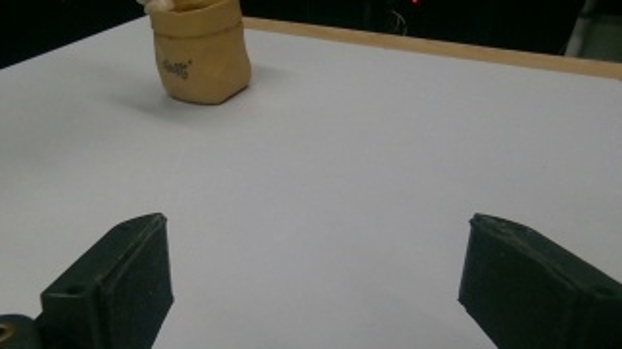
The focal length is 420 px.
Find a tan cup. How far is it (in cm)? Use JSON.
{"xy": [200, 52], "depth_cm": 33.3}
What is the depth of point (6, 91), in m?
0.438
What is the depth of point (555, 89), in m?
0.318
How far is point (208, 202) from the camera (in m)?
0.255
